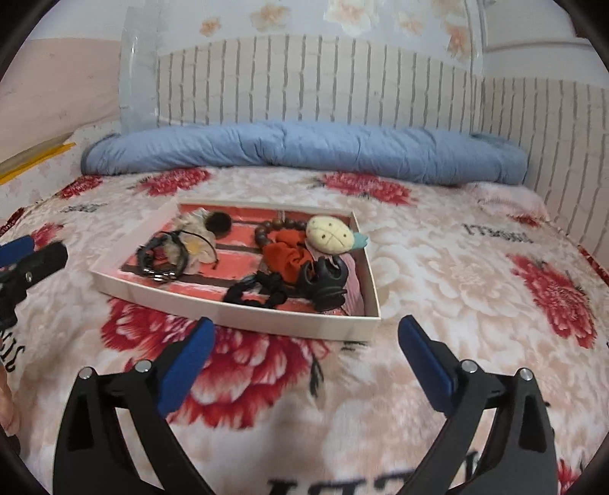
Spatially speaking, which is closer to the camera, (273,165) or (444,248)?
(444,248)

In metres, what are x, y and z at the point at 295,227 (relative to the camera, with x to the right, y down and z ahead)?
(-0.015, -0.035, 0.369)

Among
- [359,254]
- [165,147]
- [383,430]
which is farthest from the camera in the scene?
[165,147]

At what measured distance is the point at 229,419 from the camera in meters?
0.133

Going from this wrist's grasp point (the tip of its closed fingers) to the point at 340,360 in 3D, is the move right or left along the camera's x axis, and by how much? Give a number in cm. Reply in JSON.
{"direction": "right", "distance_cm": 3.0}

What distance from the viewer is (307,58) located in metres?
0.855

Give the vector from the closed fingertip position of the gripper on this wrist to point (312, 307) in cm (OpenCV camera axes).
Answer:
(0.7, 2.3, 10.9)

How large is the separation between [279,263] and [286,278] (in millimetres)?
19

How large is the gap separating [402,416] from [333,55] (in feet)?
4.196

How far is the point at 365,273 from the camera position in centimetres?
26.1

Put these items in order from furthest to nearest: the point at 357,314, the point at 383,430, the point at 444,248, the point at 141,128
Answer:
1. the point at 141,128
2. the point at 444,248
3. the point at 357,314
4. the point at 383,430

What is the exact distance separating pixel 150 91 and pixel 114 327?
1.385 metres

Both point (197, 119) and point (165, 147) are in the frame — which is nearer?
point (165, 147)

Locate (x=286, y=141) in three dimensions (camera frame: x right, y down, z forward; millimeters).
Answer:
(-61, -351, 706)

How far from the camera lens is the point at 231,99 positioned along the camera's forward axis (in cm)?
96.8

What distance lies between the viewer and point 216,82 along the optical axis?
913 mm

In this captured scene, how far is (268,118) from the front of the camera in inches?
40.46

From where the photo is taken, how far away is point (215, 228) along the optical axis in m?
0.328

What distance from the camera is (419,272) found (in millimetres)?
292

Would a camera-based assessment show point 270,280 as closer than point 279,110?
Yes

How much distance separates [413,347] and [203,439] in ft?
0.505

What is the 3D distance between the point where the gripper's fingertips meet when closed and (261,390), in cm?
8.9

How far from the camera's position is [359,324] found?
0.191 meters

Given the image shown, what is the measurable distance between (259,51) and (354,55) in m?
0.468

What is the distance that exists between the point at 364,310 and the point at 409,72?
48.43 inches

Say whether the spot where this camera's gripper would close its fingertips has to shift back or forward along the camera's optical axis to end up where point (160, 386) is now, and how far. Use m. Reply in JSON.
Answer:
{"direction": "back", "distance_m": 0.071}

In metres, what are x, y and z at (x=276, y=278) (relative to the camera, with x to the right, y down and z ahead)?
(-0.030, 0.030, 0.243)
